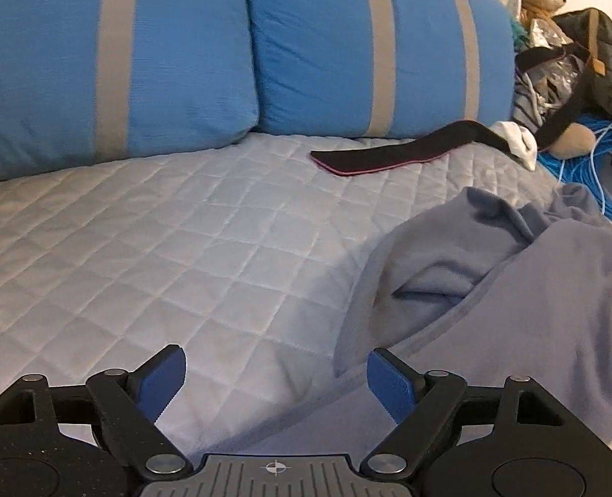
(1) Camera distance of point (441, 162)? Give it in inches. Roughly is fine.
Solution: ~22 in
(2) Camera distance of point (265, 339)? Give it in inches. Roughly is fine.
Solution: ~10 in
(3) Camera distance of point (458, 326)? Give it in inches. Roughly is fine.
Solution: ~10 in
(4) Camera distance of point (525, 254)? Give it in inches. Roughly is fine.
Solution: ~13 in
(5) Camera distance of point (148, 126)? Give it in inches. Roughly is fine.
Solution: ~16 in
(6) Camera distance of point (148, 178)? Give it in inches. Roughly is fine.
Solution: ~16 in
